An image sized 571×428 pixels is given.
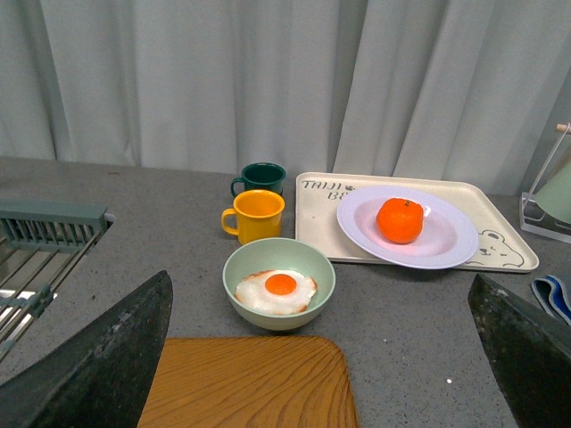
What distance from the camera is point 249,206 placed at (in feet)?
1.815

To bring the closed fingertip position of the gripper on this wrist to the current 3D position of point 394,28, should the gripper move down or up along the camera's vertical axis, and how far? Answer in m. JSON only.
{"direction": "up", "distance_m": 0.330}

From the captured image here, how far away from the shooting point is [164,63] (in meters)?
0.636

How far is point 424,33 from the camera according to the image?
0.591 meters

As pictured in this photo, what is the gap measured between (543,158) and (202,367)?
732mm

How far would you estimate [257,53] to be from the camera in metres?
0.623

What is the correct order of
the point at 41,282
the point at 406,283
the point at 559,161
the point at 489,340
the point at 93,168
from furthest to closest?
1. the point at 93,168
2. the point at 559,161
3. the point at 41,282
4. the point at 406,283
5. the point at 489,340

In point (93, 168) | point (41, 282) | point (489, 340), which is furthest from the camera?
point (93, 168)

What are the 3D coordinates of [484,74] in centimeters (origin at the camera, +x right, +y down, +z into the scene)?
(34.9, -25.2, 61.5)

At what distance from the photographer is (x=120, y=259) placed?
51.8cm

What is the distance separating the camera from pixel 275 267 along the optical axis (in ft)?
1.579

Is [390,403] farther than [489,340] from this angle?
Yes

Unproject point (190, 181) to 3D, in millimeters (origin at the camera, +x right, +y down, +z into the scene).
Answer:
(-192, -77, 727)

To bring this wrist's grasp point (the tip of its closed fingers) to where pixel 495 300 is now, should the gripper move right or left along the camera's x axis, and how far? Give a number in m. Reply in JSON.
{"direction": "right", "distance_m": 0.042}

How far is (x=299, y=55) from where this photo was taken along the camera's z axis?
613mm

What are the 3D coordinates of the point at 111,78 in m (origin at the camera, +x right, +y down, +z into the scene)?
(-0.326, -0.266, 0.666)

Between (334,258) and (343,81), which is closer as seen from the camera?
(334,258)

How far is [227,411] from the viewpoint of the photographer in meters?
0.326

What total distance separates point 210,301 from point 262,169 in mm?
276

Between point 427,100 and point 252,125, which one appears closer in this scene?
point 427,100

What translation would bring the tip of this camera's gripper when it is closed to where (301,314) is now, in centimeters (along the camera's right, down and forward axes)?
(0.7, 8.2, 27.5)

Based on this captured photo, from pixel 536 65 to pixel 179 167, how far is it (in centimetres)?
68.2

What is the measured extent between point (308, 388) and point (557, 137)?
2.081ft

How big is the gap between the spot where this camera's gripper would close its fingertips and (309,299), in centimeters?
34.9

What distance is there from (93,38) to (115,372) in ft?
2.355

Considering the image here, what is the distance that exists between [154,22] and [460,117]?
0.573m

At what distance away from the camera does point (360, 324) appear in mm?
438
